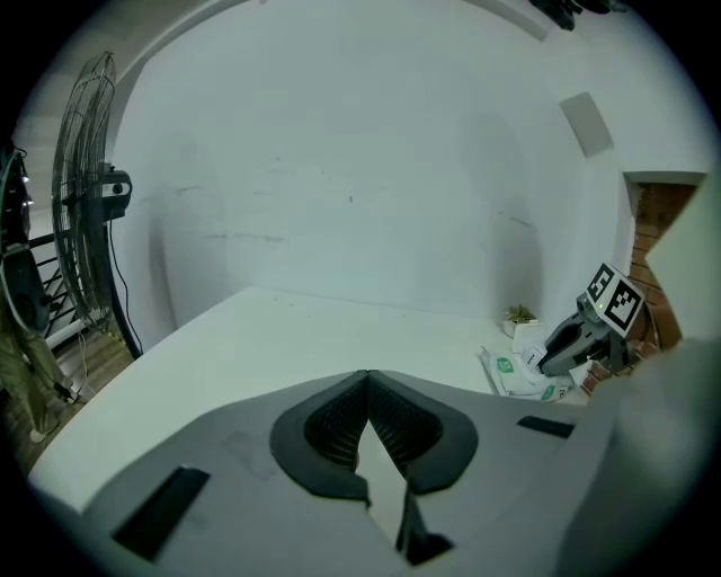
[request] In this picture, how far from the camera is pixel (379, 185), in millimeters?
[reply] 347 mm
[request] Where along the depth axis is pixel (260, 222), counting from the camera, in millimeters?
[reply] 372 mm
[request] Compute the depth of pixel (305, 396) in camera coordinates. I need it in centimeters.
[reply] 7.4 cm
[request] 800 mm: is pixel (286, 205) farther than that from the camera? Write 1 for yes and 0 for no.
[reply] 0
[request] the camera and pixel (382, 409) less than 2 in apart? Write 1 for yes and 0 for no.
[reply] 0
